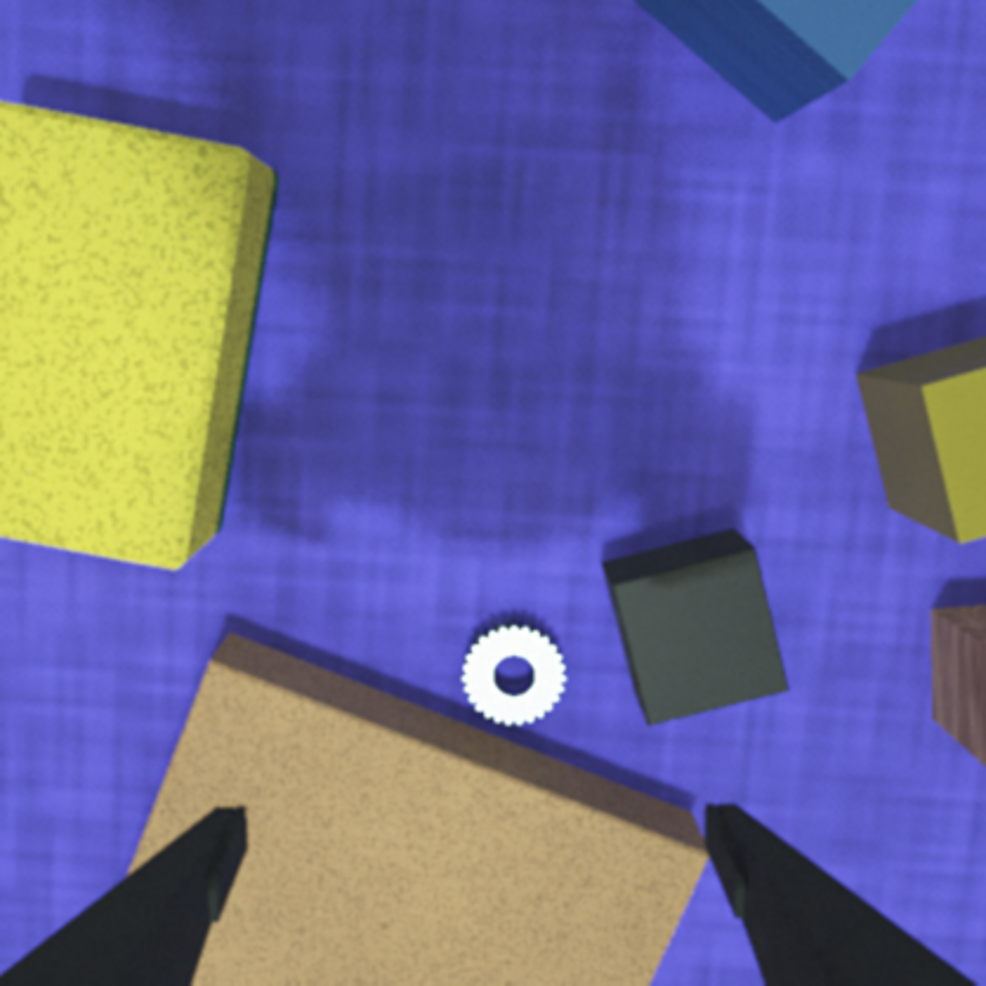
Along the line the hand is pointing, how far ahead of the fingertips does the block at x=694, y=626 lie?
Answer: It's 0.080 m.
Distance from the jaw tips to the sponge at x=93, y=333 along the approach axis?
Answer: The sponge at x=93, y=333: 0.066 m.
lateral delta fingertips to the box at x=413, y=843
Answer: From here, 0.015 m left.
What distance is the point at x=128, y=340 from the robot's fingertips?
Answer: Around 0.130 m, I'd say.
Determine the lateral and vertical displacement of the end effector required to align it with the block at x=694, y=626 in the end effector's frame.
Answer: Shift 0.056 m right and 0.007 m up.
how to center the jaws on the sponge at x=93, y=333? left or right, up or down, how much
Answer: Jog 0.087 m left and 0.081 m up.
